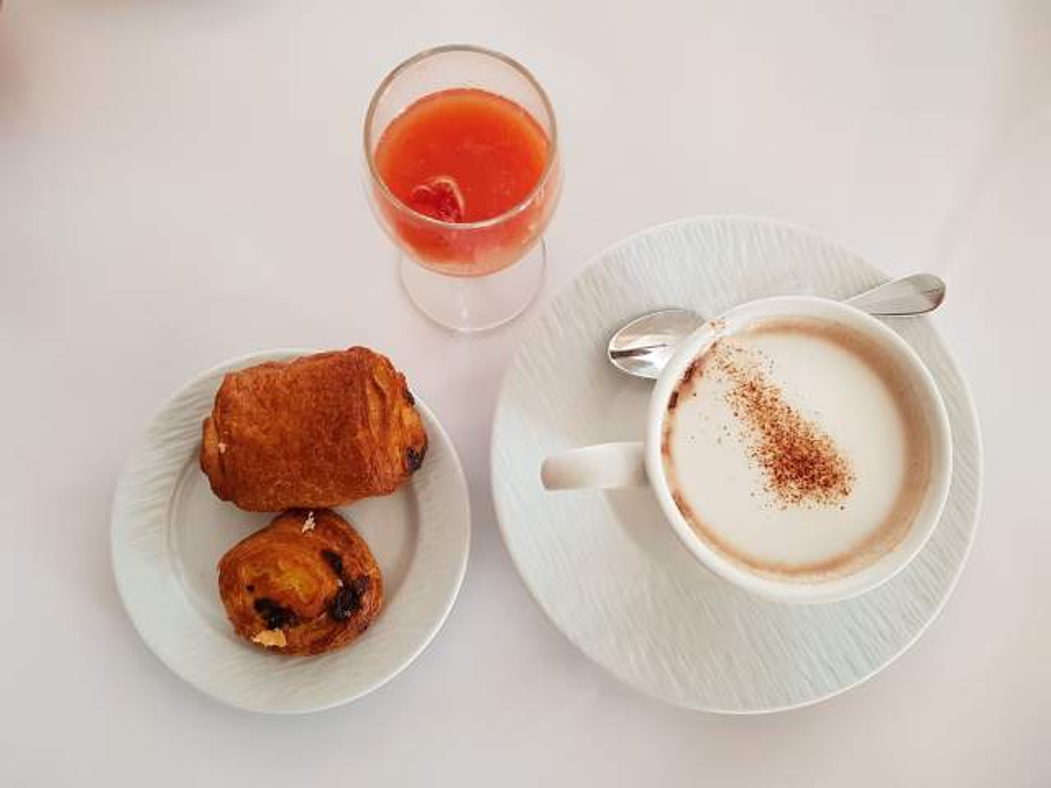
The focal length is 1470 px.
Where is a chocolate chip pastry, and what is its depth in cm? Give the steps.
Position in the image: (312, 432)
Edges: (201, 452), (419, 414)
Apparent span = √((419 − 201)² + (452 − 414)²) = 221 px
Physical span ≈ 7.9 cm
Distance from the camera = focal length × physical span / apparent span = 1470 × 7.9 / 221 = 52.5 cm
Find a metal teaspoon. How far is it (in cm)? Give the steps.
Position in the image: (679, 324)
Edges: (606, 350), (945, 288)
Apparent span = √((945 − 606)² + (350 − 288)²) = 345 px
Physical span ≈ 12.7 cm
Distance from the camera = focal length × physical span / apparent span = 1470 × 12.7 / 345 = 54.1 cm
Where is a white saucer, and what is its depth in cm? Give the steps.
Position in the image: (631, 537)
Edges: (606, 251), (784, 705)
Apparent span = √((784 − 606)² + (705 − 251)²) = 488 px
Physical span ≈ 17.5 cm
Distance from the camera = focal length × physical span / apparent span = 1470 × 17.5 / 488 = 52.7 cm
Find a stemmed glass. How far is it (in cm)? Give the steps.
Position in the image: (450, 243)
Edges: (450, 46), (480, 329)
Apparent span = √((480 − 450)² + (329 − 46)²) = 285 px
Physical span ≈ 10.3 cm
Distance from the camera = focal length × physical span / apparent span = 1470 × 10.3 / 285 = 53.1 cm
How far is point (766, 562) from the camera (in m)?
0.495
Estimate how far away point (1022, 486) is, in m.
0.564
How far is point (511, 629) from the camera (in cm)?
55.2
